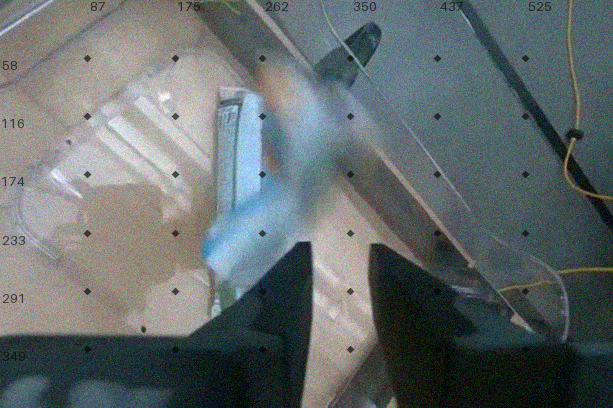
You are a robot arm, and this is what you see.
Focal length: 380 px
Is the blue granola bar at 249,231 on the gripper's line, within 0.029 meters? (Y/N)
N.
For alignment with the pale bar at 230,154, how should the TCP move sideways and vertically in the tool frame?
Left: 0.05 meters and up: 0.01 meters.
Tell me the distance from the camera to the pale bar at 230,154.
0.21 meters.
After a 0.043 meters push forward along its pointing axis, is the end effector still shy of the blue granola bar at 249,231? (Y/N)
Y.
